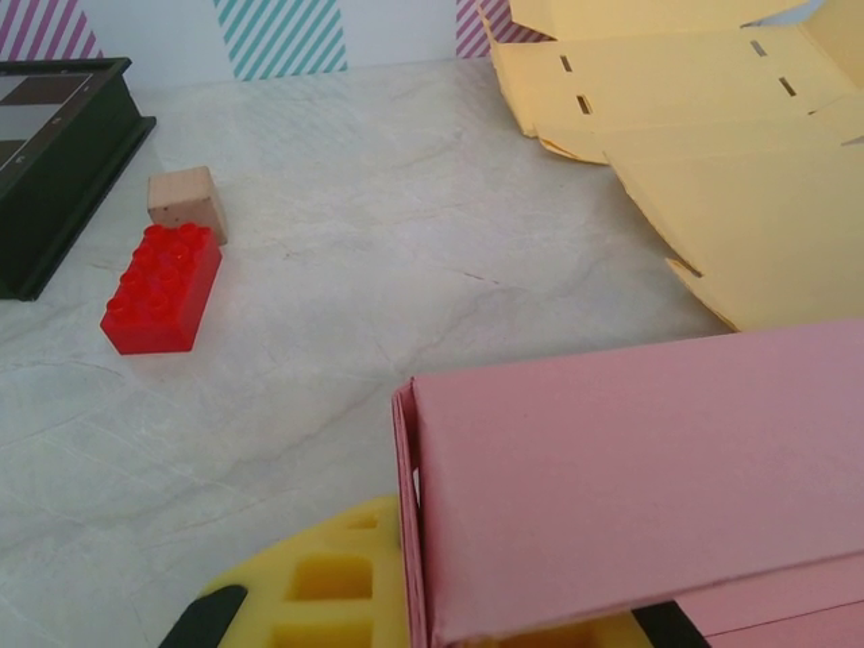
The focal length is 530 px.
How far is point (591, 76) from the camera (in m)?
0.370
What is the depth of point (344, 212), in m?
0.293
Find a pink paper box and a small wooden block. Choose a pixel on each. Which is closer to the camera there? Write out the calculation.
Pink paper box: pixel (596, 485), depth ≈ 6.2 cm
Small wooden block: pixel (181, 196), depth ≈ 25.6 cm
Comparison: 6.2 < 25.6
Closer: pink paper box
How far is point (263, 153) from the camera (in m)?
0.338
